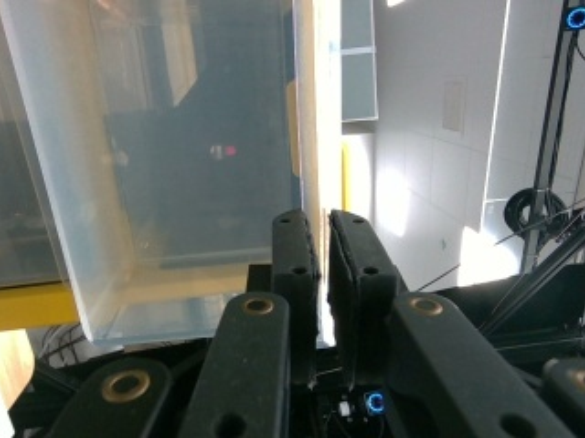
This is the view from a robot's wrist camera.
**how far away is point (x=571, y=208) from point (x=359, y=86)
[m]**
1.21 meters

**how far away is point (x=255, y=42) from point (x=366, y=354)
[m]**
0.14 meters

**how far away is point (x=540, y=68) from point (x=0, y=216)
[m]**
2.10 meters

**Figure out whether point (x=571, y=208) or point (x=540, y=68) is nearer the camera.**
Point (x=571, y=208)

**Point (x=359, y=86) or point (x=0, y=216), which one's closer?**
Point (x=0, y=216)

